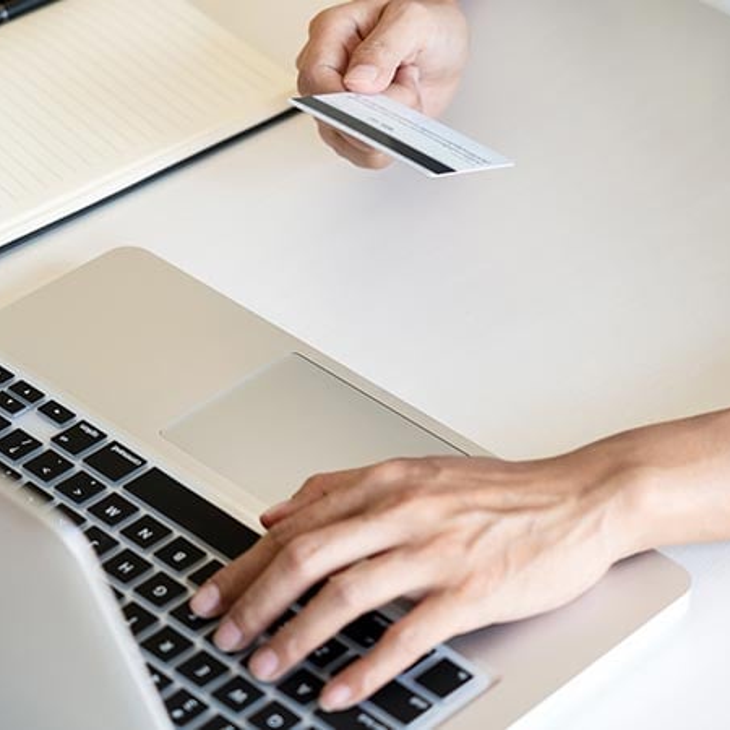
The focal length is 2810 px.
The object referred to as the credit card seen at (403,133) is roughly 9.4 cm long.
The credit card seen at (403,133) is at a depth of 114.8 cm.
